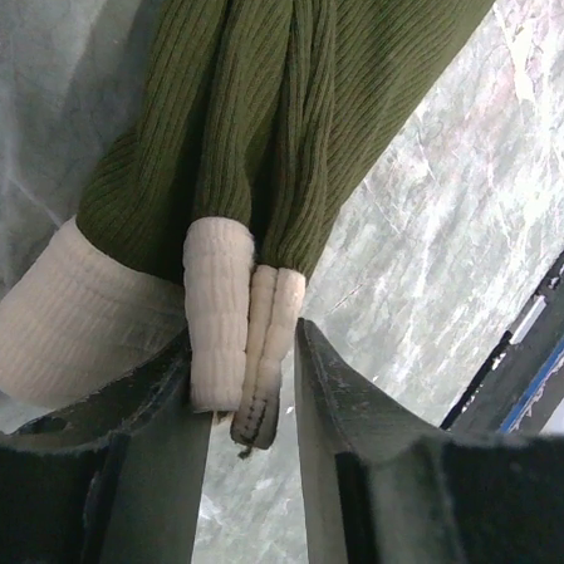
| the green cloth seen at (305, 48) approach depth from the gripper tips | 2.8 cm |
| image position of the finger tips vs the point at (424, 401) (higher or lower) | Higher |
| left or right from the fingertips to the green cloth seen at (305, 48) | Right |
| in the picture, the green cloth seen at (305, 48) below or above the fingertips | Above |
